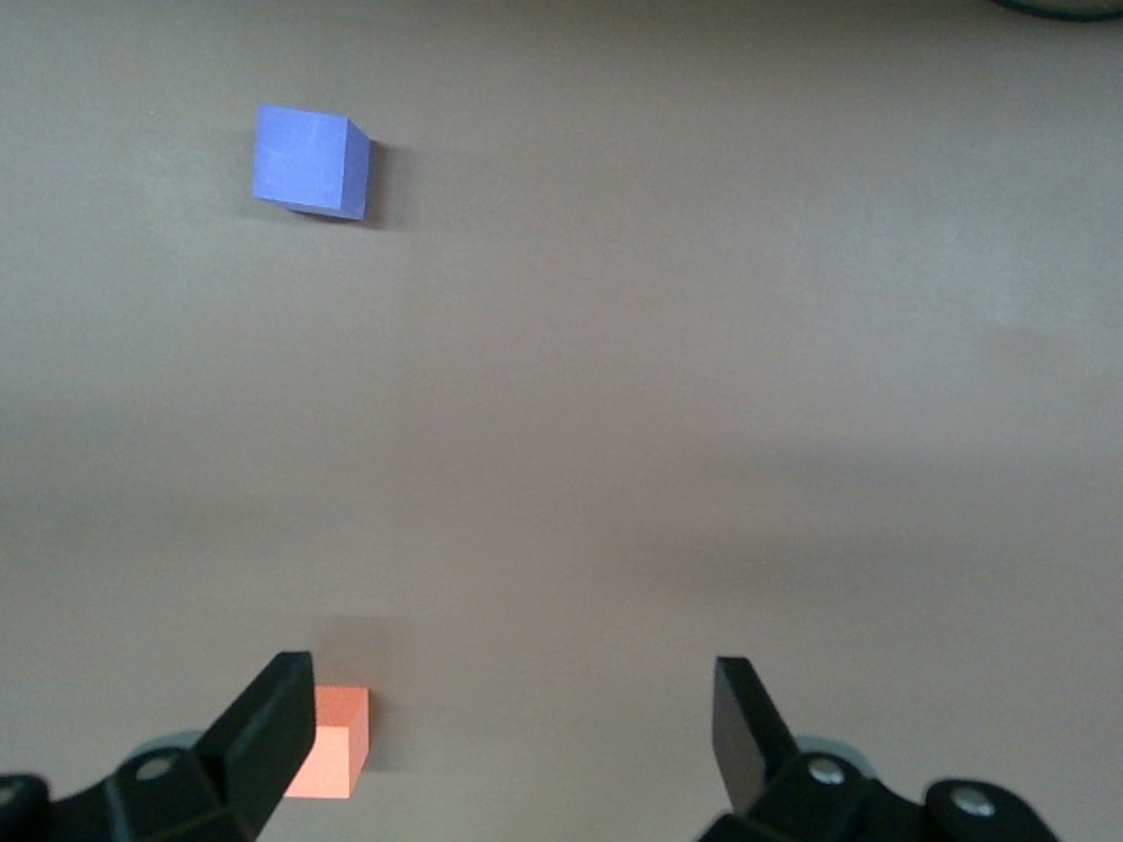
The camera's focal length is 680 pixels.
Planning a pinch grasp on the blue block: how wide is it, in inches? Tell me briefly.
My estimate is 2.9 inches.
